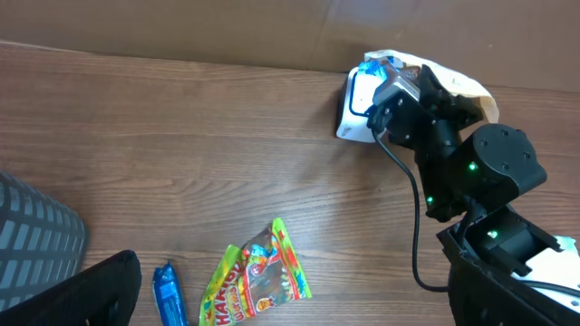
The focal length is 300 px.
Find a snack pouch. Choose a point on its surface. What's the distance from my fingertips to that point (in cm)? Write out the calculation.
Where the fingertips would meet: pixel (289, 268), depth ~ 9.5 cm
Snack pouch: pixel (258, 280), depth ~ 44.4 cm
Forward = object depth - fingertip depth = 44.4 - 9.5 = 34.9 cm
Right of the fingertips ~ -5.0 cm
Down from the fingertips ~ 14.3 cm
Straight-line distance = sqrt(forward**2 + right**2 + down**2) = sqrt(34.9**2 + (-5.0)**2 + 14.3**2) = 38.0 cm
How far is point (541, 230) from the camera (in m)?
0.301
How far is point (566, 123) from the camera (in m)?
0.700
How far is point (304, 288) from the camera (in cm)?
48.5
